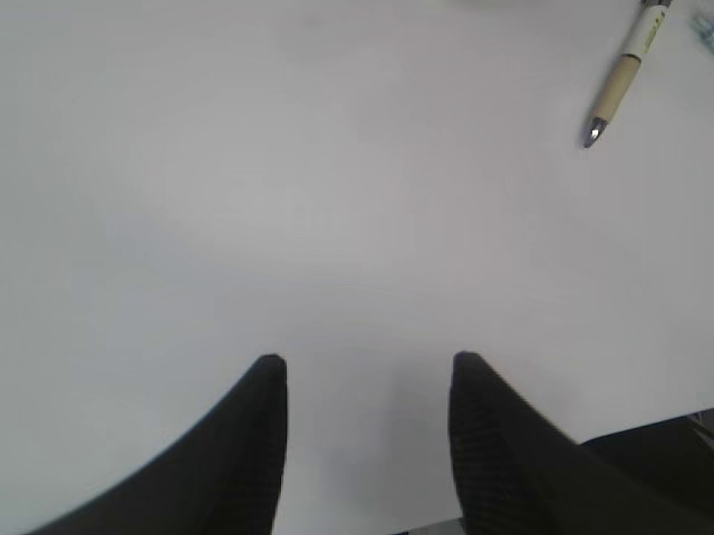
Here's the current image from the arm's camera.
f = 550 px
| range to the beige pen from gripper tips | 26 centimeters |
